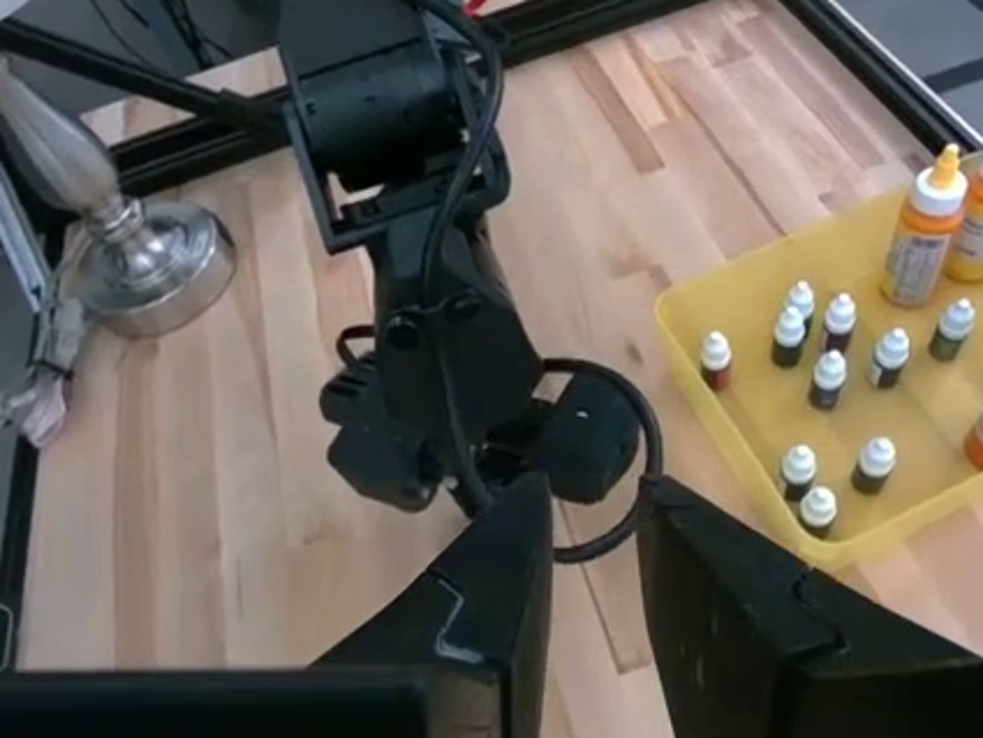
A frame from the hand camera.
Ranking the objects by how close they appear to the image's bottom edge, closest first, does the bottle at 937,195 rank above the white cap at 715,357? Answer: no
In a 1x2 grid whose cells are indexed by increasing x, which cell contains the bottle at 937,195, column 1 or column 0? Answer: column 1
If the screen darkens row by row starting at the top, which of the bottle at 937,195 or the white cap at 715,357 goes dark first? Answer: the bottle
If this photo were printed on clear film and viewed from the front, would the white cap at 715,357 be on the left or right of the bottle at 937,195? Answer: left
